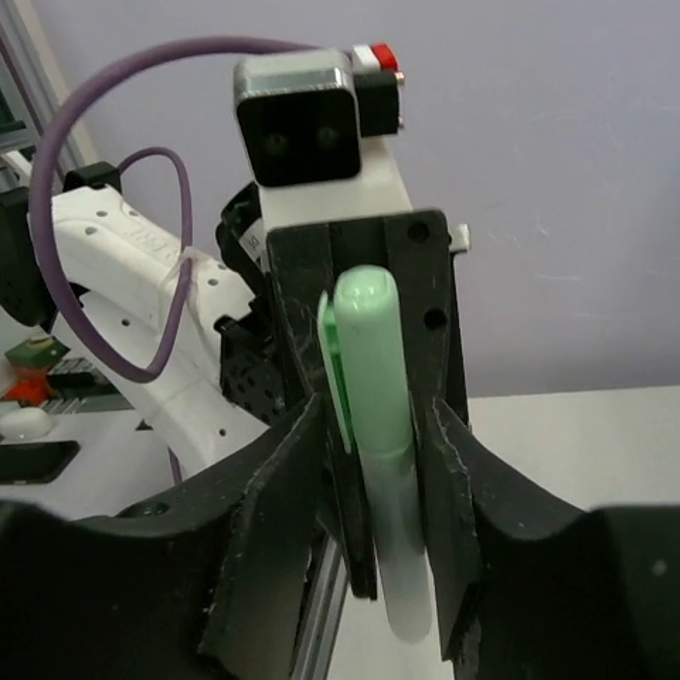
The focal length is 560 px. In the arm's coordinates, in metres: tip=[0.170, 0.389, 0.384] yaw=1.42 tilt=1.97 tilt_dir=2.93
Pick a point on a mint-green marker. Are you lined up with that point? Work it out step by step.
Mint-green marker: at (360, 333)
Going straight down, the gripper lands: below the image
Gap right in the image ~ 0.003 m
Gap up in the image ~ -0.019 m (measured in the arm's xy plane; from this camera angle, the point appears above the landing spot)
Image right, in the arm's axes = (cos(yaw), sin(yaw)) = (cos(1.42), sin(1.42)) = (0.150, 0.989)
Image up, in the arm's axes = (-sin(yaw), cos(yaw)) = (-0.989, 0.150)
Move = gap right * image right + gap up * image up = 0.003 * (0.150, 0.989) + (-0.019) * (-0.989, 0.150) = (0.019, 0.000) m
Target = tip + move = (0.170, 0.389) + (0.019, 0.000) = (0.189, 0.389) m
Distance to move = sqrt(0.019**2 + 0.000**2) = 0.019 m
Lined up (within 0.02 m)? 0.019 < 0.02, so yes
